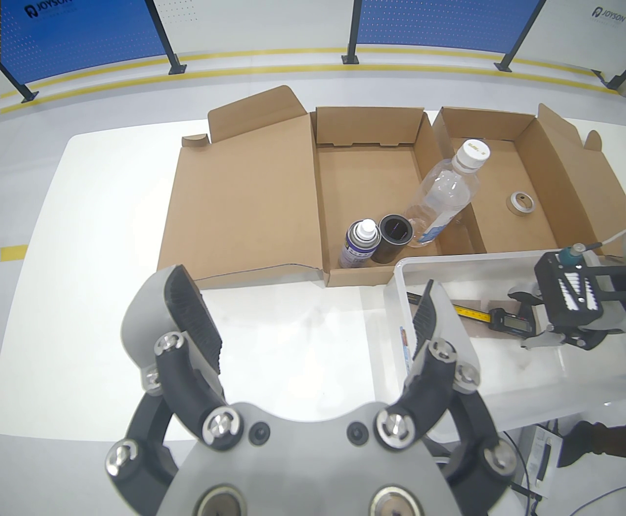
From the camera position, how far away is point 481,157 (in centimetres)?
23.4

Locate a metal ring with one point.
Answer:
[520, 202]

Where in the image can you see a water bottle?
(448, 194)

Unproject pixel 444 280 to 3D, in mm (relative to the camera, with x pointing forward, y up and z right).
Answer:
(363, -18, 214)

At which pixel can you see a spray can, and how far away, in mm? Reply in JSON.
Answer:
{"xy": [362, 242], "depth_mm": 294}

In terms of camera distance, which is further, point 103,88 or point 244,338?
point 103,88

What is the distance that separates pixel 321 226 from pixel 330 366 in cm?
20.6

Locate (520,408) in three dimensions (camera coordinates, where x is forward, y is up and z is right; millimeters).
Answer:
(299, -193, 293)

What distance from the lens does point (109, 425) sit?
30.2cm

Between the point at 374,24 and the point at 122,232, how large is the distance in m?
2.498

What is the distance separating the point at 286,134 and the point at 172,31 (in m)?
2.344

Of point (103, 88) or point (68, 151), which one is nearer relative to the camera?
point (68, 151)

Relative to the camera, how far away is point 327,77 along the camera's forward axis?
6.144 ft

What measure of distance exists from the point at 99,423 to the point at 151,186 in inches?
15.79

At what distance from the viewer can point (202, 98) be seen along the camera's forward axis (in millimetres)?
1776

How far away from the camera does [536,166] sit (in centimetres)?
43.9

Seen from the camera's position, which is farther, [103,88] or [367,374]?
[103,88]

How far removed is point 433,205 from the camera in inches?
11.61

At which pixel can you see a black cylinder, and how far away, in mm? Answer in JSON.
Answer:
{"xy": [392, 236], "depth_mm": 349}

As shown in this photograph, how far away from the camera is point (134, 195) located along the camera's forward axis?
432 mm

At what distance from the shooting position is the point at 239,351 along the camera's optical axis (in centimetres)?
33.9
